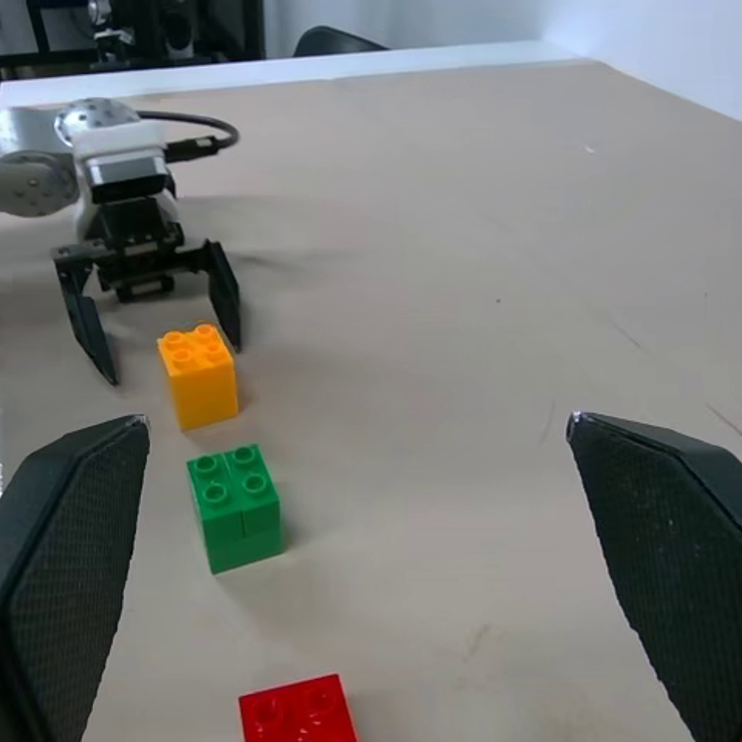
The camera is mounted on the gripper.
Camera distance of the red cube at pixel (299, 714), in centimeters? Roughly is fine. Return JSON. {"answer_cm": 17}
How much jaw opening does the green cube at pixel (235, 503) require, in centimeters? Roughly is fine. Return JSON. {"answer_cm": 3}
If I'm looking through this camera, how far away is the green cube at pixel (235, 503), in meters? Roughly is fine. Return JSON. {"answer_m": 0.22}
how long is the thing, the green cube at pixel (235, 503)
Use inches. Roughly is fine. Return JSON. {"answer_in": 2}
